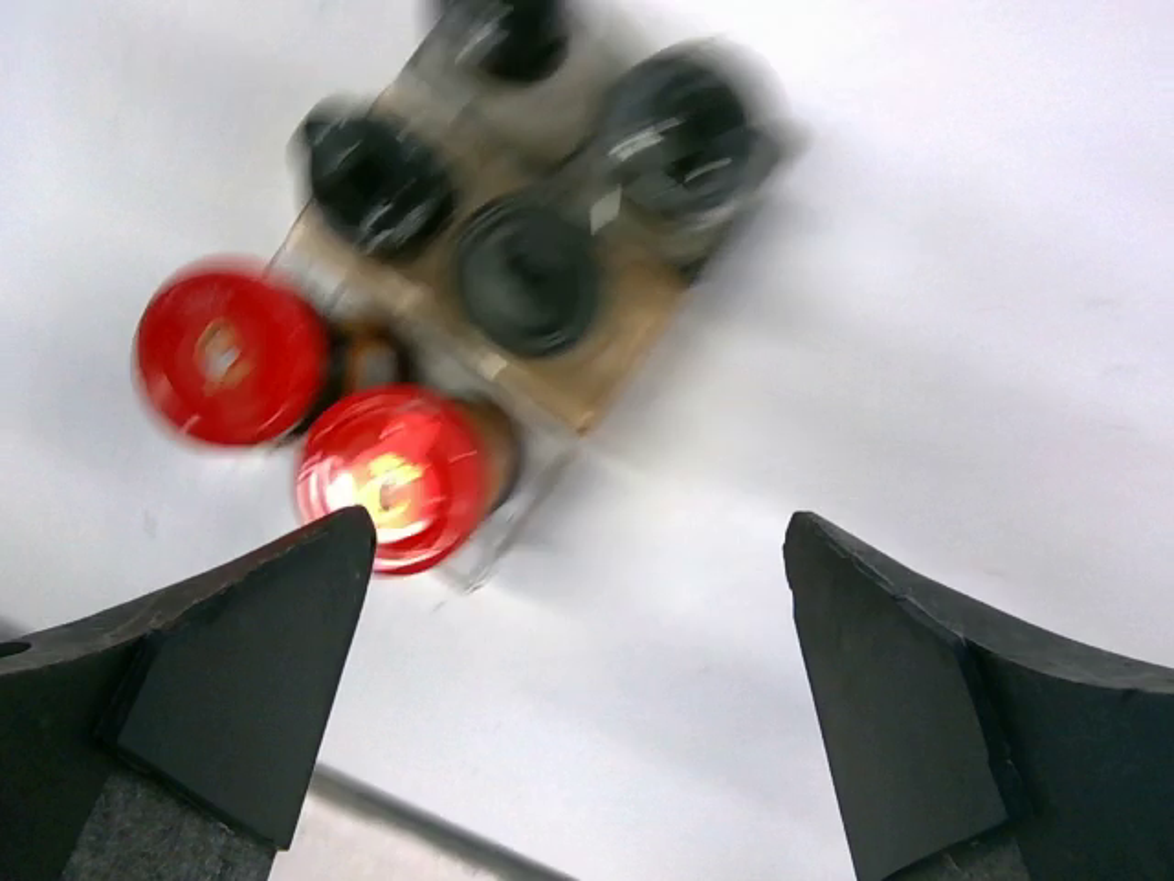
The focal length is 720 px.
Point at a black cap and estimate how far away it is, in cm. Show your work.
Location: (527, 267)
Edge pixels: (461, 234), (591, 318)
Size in pixels = √((591 − 461)² + (318 − 234)²) = 155 px
True size ≈ 5.6 cm
Depth = focal length × true size ÷ size in pixels = 720 × 5.6 ÷ 155 = 26.0 cm
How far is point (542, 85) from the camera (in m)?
0.283
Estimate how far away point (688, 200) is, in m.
0.265
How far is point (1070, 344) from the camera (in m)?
0.374
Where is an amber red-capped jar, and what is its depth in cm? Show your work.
Location: (422, 457)
Edge pixels: (329, 409), (479, 520)
Size in pixels = √((479 − 329)² + (520 − 409)²) = 187 px
True size ≈ 6.2 cm
Depth = focal length × true size ÷ size in pixels = 720 × 6.2 ÷ 187 = 23.9 cm
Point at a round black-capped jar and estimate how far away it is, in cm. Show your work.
Location: (380, 184)
Edge pixels: (306, 121), (435, 234)
Size in pixels = √((435 − 306)² + (234 − 121)²) = 171 px
True size ≈ 6.0 cm
Depth = focal length × true size ÷ size in pixels = 720 × 6.0 ÷ 171 = 25.3 cm
